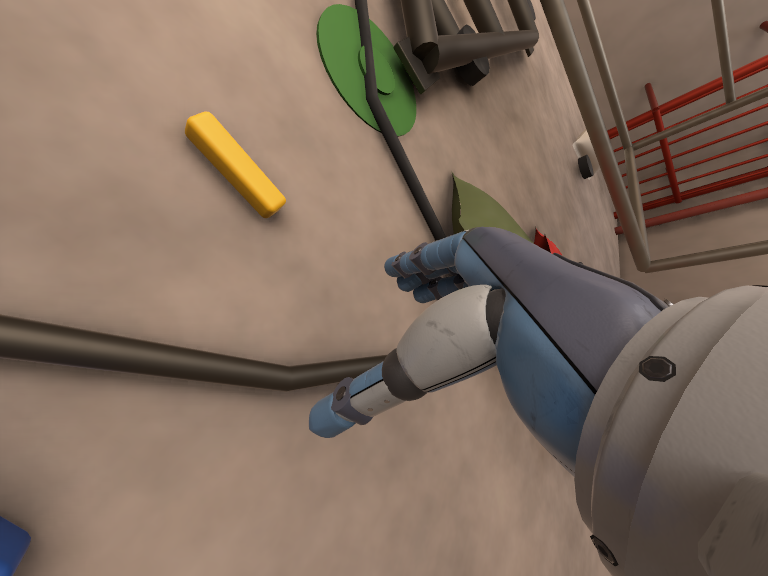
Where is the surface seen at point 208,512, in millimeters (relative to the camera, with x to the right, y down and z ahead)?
(-152, 194, 240)

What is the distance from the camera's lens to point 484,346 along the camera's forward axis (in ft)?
0.249

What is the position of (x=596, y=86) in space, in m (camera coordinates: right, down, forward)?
(1.606, -1.523, 2.094)

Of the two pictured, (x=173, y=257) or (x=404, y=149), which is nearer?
(x=173, y=257)

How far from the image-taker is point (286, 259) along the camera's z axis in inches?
12.87

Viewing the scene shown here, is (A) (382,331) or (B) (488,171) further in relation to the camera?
(B) (488,171)

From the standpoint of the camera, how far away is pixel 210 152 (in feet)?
0.901

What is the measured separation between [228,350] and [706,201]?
2907 mm

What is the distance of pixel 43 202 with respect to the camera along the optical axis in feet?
0.682

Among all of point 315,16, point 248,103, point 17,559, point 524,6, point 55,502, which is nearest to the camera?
point 17,559

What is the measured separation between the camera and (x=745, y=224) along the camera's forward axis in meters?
1.612

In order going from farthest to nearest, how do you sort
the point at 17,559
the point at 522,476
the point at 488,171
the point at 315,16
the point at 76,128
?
the point at 488,171
the point at 522,476
the point at 315,16
the point at 76,128
the point at 17,559

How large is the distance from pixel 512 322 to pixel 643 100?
3.054 metres

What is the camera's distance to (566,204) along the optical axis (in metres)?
1.253

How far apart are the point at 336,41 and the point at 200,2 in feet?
0.627

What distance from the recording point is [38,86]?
0.711ft

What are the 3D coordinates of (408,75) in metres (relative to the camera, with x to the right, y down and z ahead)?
(0.049, -0.428, 0.558)

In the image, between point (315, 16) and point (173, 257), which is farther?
point (315, 16)

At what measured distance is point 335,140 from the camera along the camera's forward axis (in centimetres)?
40.9

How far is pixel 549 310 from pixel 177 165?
1.114ft

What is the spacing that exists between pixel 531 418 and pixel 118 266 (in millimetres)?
307

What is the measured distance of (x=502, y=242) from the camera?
94mm
